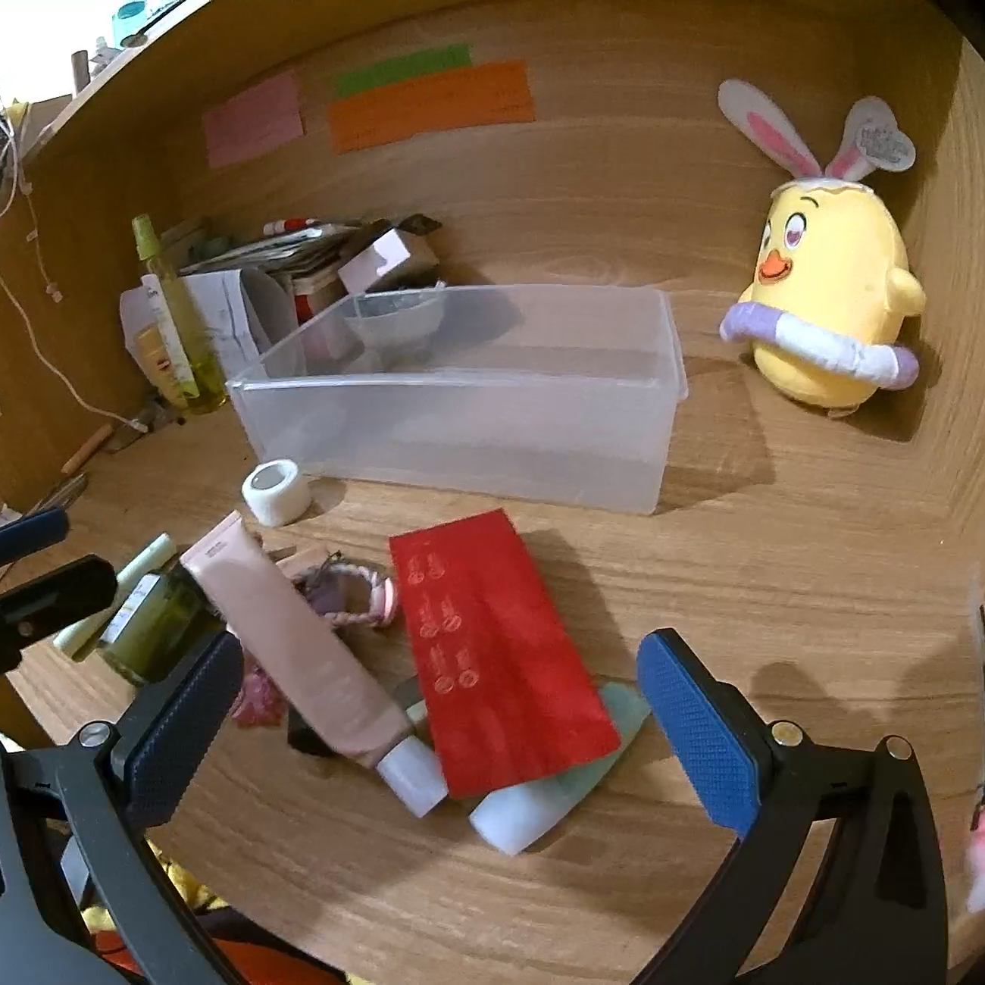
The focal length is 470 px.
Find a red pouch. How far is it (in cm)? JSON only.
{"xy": [497, 652], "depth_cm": 15.4}
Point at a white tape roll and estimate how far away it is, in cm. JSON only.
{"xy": [276, 492], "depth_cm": 26.2}
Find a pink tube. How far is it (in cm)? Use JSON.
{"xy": [296, 645], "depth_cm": 16.0}
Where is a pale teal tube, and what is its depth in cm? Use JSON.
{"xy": [550, 795], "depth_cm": 12.4}
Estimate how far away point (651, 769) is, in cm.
13.3
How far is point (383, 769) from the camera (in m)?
0.134
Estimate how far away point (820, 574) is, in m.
0.171
